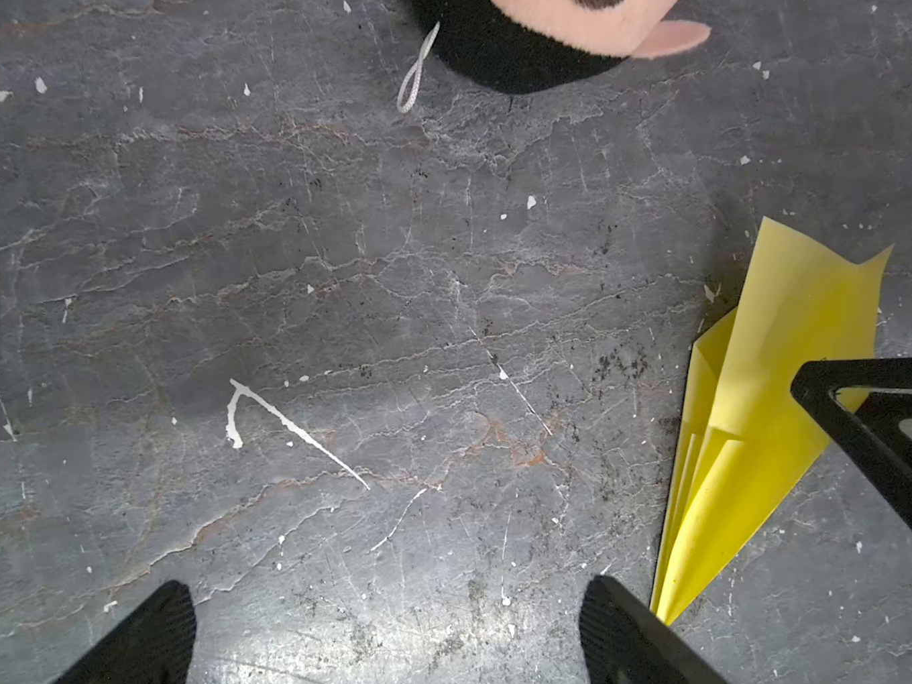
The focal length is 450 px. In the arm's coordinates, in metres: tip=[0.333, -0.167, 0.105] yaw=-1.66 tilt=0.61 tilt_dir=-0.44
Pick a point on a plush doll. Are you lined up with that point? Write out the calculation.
Plush doll: pixel (549, 21)
Going straight down, the gripper lands at: (331, 511)
Offset right in the picture ≈ 0.064 m
Offset up in the picture ≈ 0.161 m
Picture right, in the arm's axes = (cos(yaw), sin(yaw)) = (cos(-1.66), sin(-1.66)) = (-0.089, -0.996)
Picture up, in the arm's axes = (-sin(yaw), cos(yaw)) = (0.996, -0.089)
Move = offset right × picture right + offset up × picture up = 0.064 × (-0.089, -0.996) + 0.161 × (0.996, -0.089) = (0.155, -0.078) m
New position = tip + move = (0.333, -0.167) + (0.155, -0.078) = (0.488, -0.245) m
Length of the move = √(0.155² + (-0.078)²) = 0.174 m
Lined up (within 0.02 m)? 0.174 ≥ 0.02, so no
